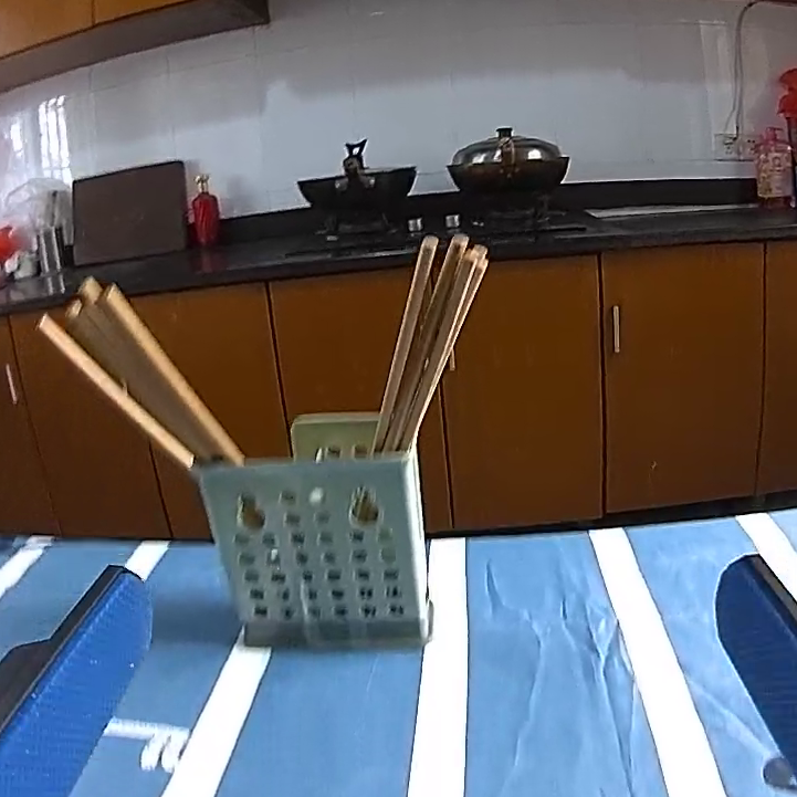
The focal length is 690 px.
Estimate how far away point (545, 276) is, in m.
1.51
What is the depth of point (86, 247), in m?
2.00
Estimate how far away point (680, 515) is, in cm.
170.4
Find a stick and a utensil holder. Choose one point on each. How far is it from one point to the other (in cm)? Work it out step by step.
Stick: at (396, 364), depth ≈ 35.3 cm
Utensil holder: at (316, 533), depth ≈ 39.7 cm
Offset across the image ≈ 11.3 cm
Depth offset = 39.7 - 35.3 = 4.4 cm
Total distance = sqrt(offset across the image^2 + depth offset^2) = sqrt(11.3^2 + 4.4^2) = 12.1 cm
